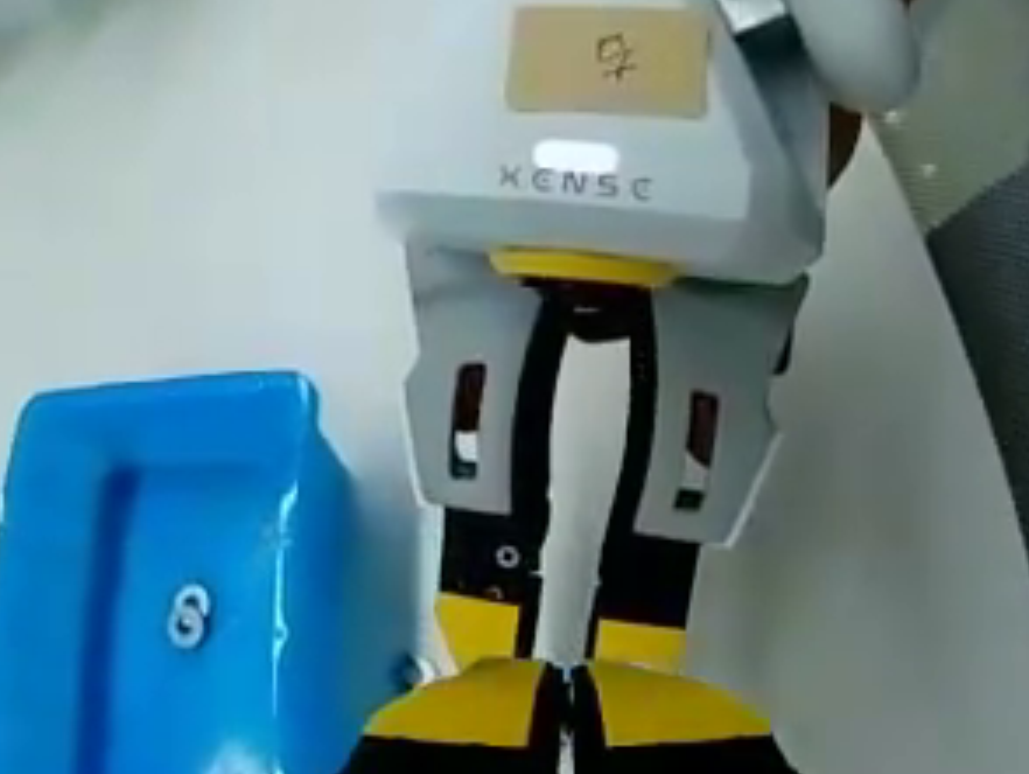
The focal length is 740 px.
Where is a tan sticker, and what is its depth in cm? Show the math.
Pixel: (589, 61)
Edge pixels: (509, 63), (705, 63)
Apparent span = 705 - 509 = 196 px
Actual span ≈ 2.5 cm
Distance from the camera = focal length × actual span / apparent span = 740 × 2.5 / 196 = 9.4 cm
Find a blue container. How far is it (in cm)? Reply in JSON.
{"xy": [183, 656], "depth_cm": 21.7}
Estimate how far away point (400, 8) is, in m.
0.428
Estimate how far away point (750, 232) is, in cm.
9.2
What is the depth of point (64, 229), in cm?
34.1
